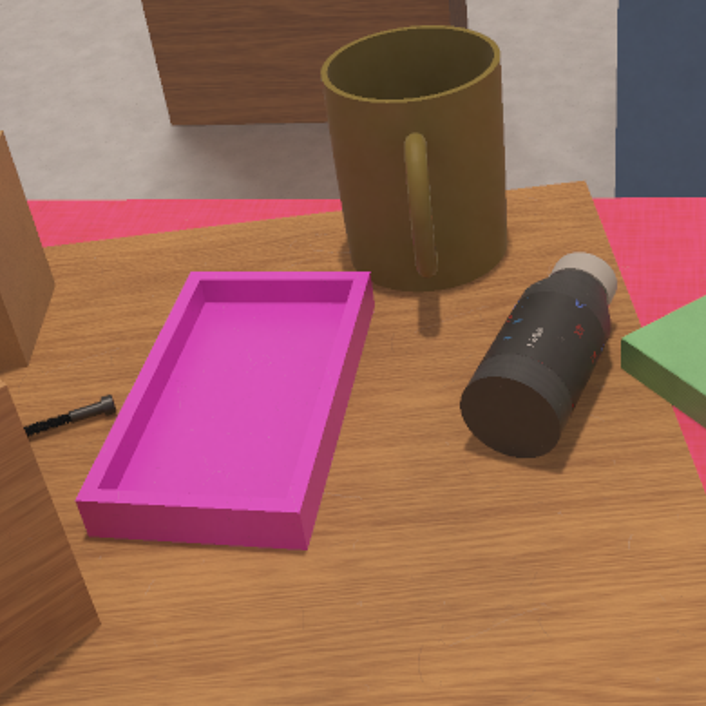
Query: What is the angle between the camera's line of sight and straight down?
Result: approx. 52°
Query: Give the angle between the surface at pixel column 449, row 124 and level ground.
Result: approx. 90°
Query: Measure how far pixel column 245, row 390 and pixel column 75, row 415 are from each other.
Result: approx. 7.9cm
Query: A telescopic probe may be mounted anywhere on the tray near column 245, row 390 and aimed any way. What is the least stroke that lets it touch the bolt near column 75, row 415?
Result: approx. 1.4cm
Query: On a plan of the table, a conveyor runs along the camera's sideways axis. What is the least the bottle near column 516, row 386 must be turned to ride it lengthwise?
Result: approx. 64°
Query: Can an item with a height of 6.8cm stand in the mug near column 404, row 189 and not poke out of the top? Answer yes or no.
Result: yes
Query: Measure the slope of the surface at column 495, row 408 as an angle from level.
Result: approx. 90°
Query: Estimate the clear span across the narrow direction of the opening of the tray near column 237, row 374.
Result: approx. 7.9cm
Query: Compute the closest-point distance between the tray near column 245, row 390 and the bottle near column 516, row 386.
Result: approx. 5.4cm
